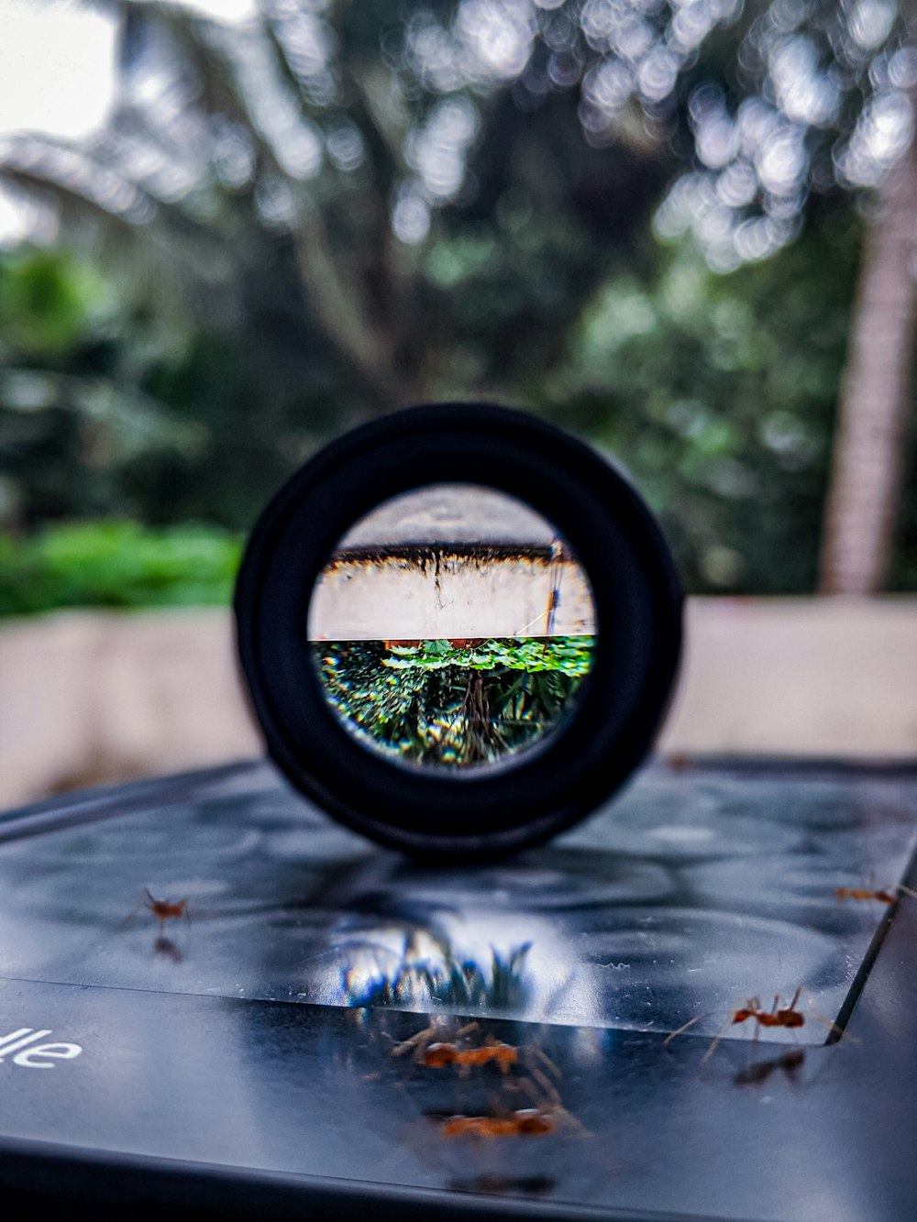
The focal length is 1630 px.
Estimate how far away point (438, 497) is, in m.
0.138
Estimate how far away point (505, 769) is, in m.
0.137
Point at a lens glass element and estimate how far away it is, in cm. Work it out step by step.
Pixel: (451, 628)
Opposite edges: (373, 751), (527, 506)
Apparent size = sqrt((527 - 373)**2 + (751 - 506)**2) = 289 px
Physical size ~ 2.4 cm
Depth = focal length * physical size / apparent size = 1630 * 2.4 / 289 = 13.5 cm
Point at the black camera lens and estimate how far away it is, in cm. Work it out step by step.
Pixel: (457, 631)
Opposite edges: (424, 407), (493, 854)
Apparent size = sqrt((493 - 424)**2 + (854 - 407)**2) = 452 px
Physical size ~ 3.8 cm
Depth = focal length * physical size / apparent size = 1630 * 3.8 / 452 = 13.7 cm
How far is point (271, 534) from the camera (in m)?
0.137
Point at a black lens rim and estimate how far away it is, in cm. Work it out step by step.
Pixel: (602, 693)
Opposite edges: (429, 407), (495, 851)
Apparent size = sqrt((495 - 429)**2 + (851 - 407)**2) = 449 px
Physical size ~ 3.8 cm
Depth = focal length * physical size / apparent size = 1630 * 3.8 / 449 = 13.8 cm
